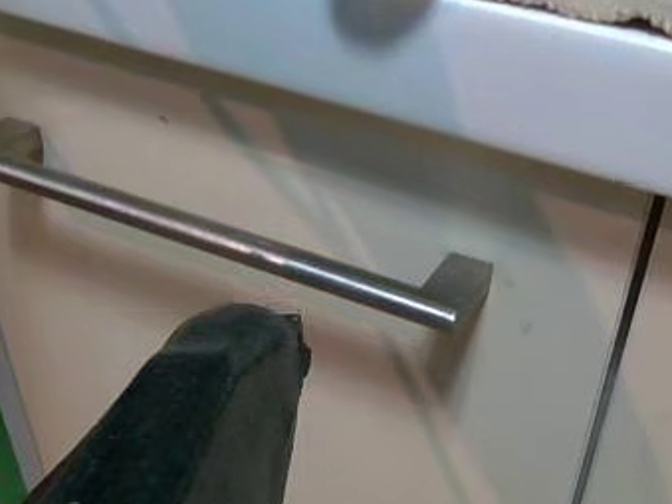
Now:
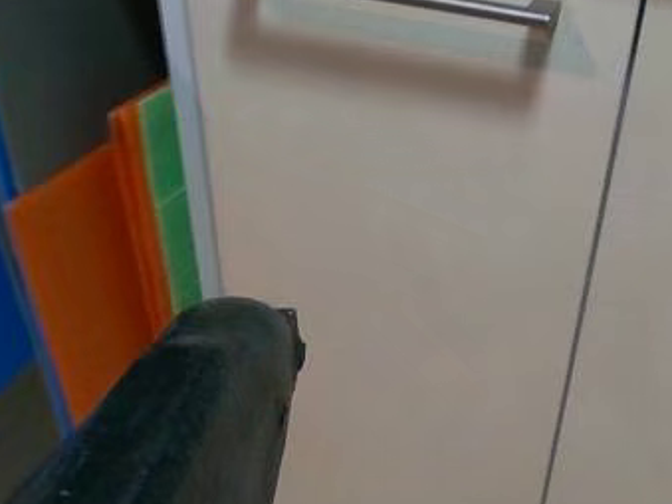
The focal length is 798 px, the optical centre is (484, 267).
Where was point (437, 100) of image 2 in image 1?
hidden
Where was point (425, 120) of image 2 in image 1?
hidden
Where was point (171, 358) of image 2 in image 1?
on the gripper
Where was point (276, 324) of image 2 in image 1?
on the gripper
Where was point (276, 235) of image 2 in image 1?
hidden
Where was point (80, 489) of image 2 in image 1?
on the gripper
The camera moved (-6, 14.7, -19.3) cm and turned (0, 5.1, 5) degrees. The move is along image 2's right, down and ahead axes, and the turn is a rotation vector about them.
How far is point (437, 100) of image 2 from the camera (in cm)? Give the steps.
Same point in image 1: hidden, so can't triangulate
Estimated depth: about 48.1 cm
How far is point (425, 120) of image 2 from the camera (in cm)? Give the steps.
Same point in image 1: hidden, so can't triangulate
Estimated depth: about 49.1 cm
